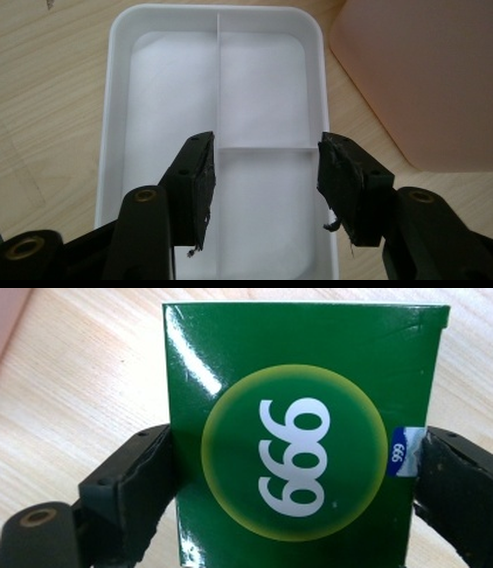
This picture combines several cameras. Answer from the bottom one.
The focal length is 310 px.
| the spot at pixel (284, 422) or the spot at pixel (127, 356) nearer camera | the spot at pixel (284, 422) |
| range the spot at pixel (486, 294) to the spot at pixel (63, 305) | 21.7 centimeters |
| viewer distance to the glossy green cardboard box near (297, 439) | 8.3 centimeters |
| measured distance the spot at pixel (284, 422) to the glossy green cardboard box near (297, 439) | 0.6 centimeters |
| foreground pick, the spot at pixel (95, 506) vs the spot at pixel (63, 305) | the spot at pixel (95, 506) |
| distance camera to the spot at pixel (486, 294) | 14.1 centimeters |
